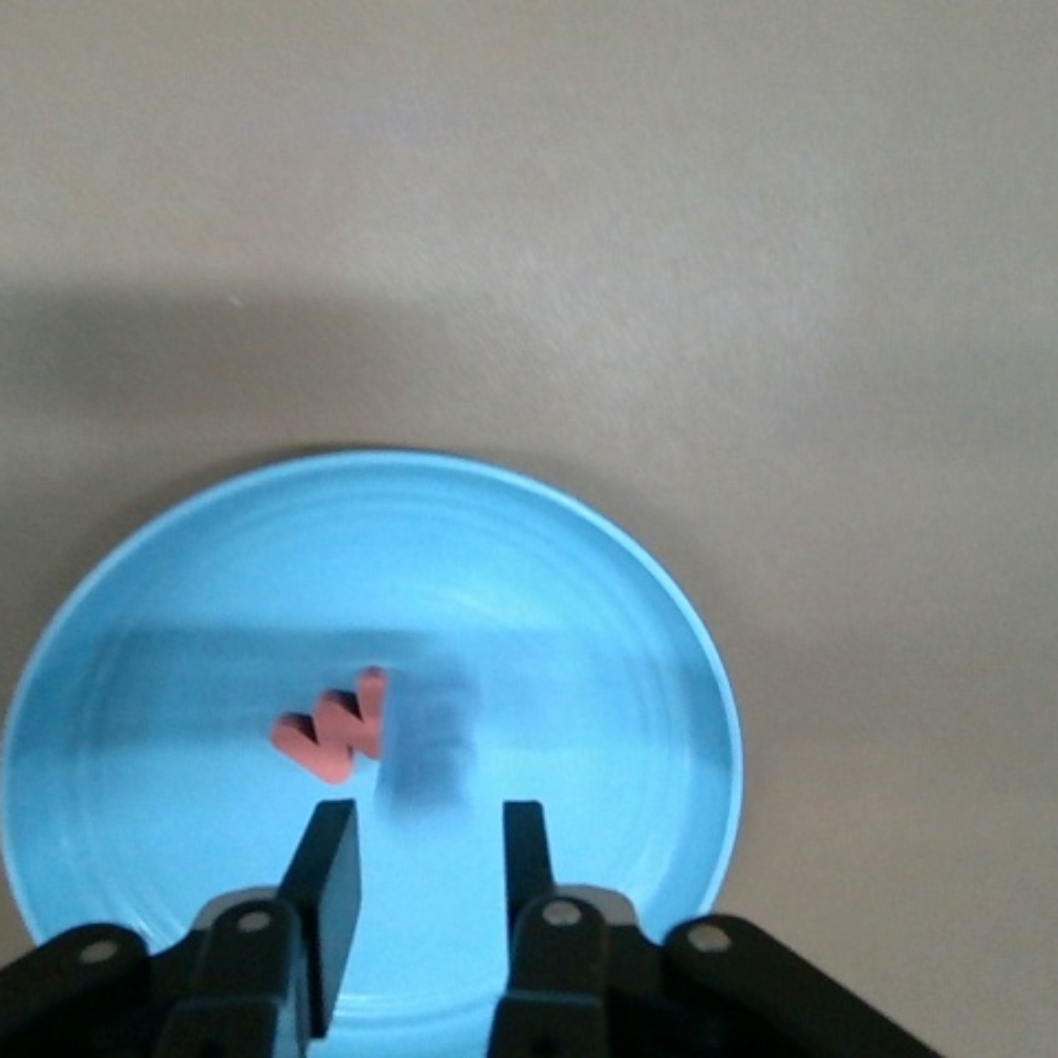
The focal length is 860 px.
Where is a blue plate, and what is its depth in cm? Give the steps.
Pixel: (556, 673)
Edge pixels: (56, 617), (717, 887)
Size in pixels = √((717 - 56)² + (887 - 617)²) = 714 px
Physical size ≈ 19.4 cm
Distance = focal length × physical size / size in pixels = 860 × 19.4 / 714 = 23.4 cm
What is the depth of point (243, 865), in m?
0.25
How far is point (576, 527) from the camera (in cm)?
22.9
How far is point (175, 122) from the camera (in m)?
0.21
